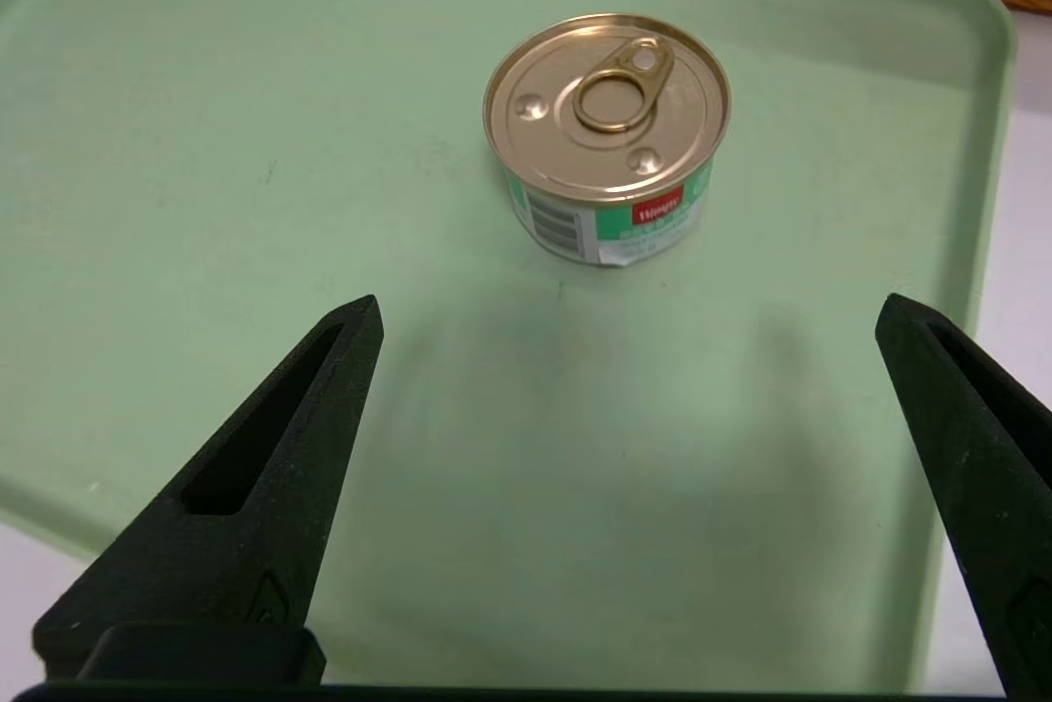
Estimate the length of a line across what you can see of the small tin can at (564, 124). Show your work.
Physical size ≈ 6.5 cm
Edge pixels: (485, 102), (711, 167)
Size in pixels = sqrt((711 - 485)^2 + (167 - 102)^2) = 235 px
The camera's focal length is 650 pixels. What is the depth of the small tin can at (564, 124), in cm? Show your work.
Depth = focal length * physical size / size in pixels = 650 * 6.5 / 235 = 18.0 cm
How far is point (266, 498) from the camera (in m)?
0.07
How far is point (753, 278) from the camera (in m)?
0.19
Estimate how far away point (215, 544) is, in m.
0.07
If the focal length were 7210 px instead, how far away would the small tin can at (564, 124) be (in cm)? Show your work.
Depth = focal length * physical size / size in pixels = 7210 * 6.5 / 235 = 199.4 cm
